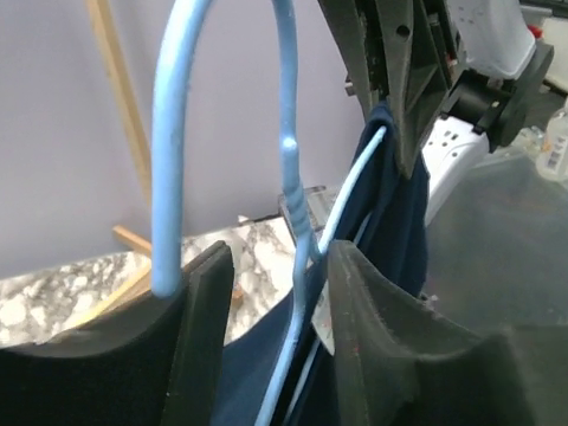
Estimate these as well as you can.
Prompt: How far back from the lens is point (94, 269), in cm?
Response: About 75.7cm

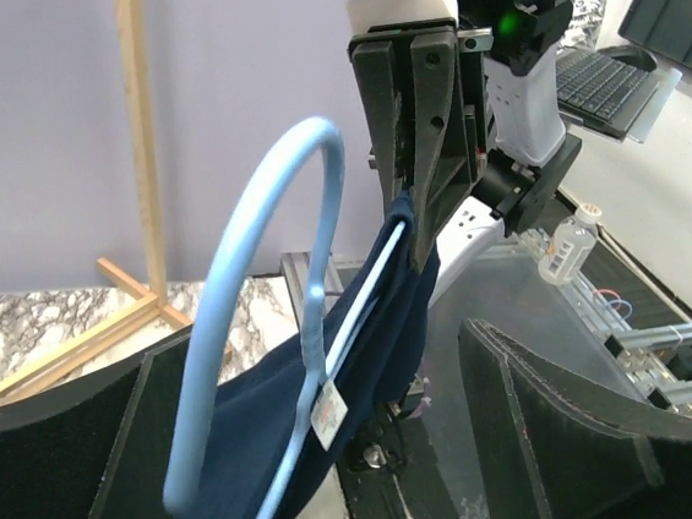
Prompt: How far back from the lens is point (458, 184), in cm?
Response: About 30.3cm

